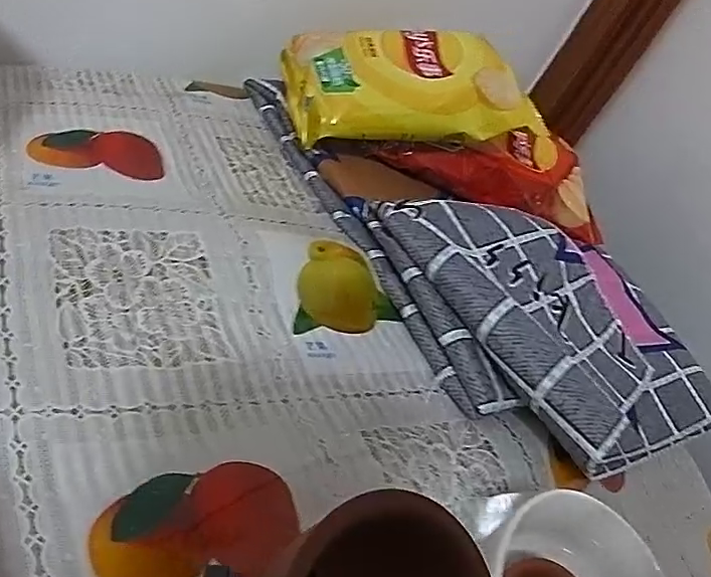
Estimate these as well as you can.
### Which sits in front relative to the camera, the fruit-print tablecloth @ column 85, row 294 or pixel column 37, row 57?
The fruit-print tablecloth @ column 85, row 294 is closest.

### Does pixel column 52, row 92 or pixel column 53, row 339 sit farther from the camera?
Pixel column 52, row 92 is further away.

### Between the fruit-print tablecloth @ column 85, row 294 and pixel column 183, row 361, what's the distance in mm?
Straight line: 54 mm.

### Farther one, pixel column 237, row 177 or pixel column 183, row 361?
Pixel column 237, row 177 sits farther back.

